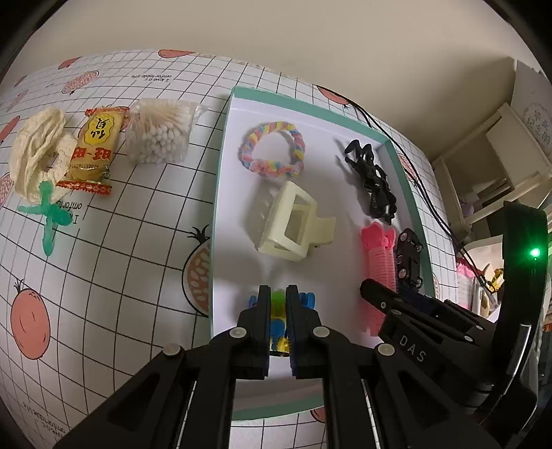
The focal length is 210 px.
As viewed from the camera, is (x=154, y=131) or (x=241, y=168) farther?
(x=241, y=168)

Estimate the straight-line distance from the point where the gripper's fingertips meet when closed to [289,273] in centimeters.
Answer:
3.8

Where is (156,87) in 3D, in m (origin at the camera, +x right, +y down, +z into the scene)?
(-0.152, -0.192, 0.189)

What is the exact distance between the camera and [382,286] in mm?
156

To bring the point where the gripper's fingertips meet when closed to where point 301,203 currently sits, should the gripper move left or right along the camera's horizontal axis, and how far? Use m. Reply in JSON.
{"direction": "right", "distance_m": 0.021}

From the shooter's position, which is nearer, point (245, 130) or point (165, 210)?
point (165, 210)

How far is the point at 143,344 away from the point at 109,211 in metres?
0.107

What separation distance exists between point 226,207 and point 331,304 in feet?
0.390

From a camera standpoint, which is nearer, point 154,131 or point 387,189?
point 154,131

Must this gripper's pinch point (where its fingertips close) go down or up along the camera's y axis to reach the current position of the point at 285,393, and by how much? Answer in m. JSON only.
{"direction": "down", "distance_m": 0.084}

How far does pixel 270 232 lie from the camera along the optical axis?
0.453ft

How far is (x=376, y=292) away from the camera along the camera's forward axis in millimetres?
155

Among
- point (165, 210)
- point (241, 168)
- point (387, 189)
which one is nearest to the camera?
point (165, 210)

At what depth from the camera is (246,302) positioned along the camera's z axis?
0.147m

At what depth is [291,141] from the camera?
216 millimetres

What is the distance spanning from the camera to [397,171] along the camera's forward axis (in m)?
0.246

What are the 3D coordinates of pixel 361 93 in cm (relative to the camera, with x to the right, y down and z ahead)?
(17.5, -29.2, 33.1)

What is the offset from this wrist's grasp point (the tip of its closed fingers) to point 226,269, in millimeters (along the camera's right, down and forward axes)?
(-35, -12, 20)

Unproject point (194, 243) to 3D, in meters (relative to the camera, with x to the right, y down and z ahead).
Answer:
(-0.060, 0.004, 0.150)

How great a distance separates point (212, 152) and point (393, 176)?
0.234 meters

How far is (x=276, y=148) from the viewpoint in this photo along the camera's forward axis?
0.205 meters

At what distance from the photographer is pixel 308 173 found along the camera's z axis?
20.8 centimetres

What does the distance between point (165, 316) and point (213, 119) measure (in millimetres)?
196

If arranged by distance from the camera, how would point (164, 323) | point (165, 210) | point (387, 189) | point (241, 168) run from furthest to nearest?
point (387, 189) > point (241, 168) > point (165, 210) > point (164, 323)

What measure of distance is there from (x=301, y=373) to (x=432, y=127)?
0.562 meters

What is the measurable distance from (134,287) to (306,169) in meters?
0.189

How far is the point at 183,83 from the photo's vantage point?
0.204m
